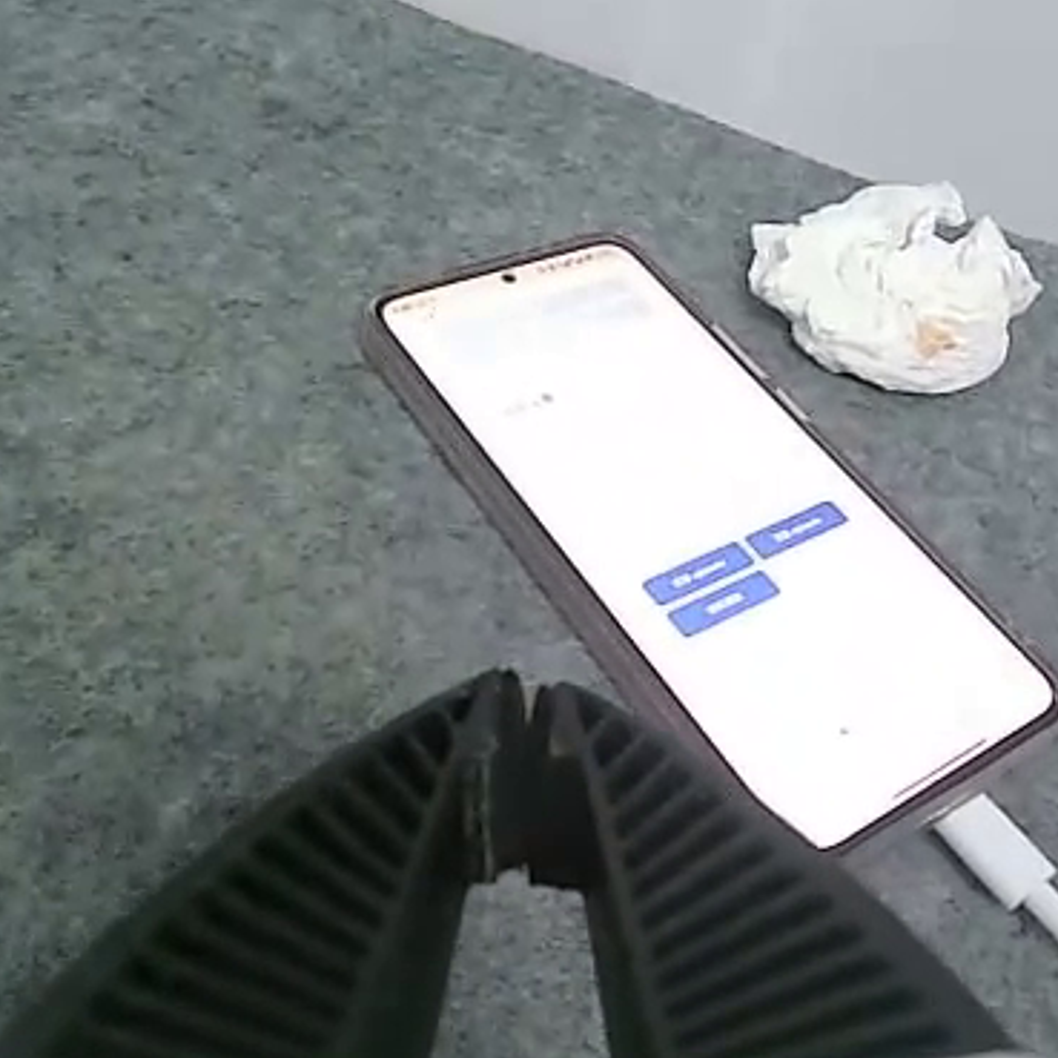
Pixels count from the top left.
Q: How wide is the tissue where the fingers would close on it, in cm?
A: 7.5 cm
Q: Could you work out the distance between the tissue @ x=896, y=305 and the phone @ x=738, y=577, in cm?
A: 9.9 cm
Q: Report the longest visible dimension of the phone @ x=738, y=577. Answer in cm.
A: 15.3 cm
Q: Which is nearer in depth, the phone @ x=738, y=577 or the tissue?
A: the phone
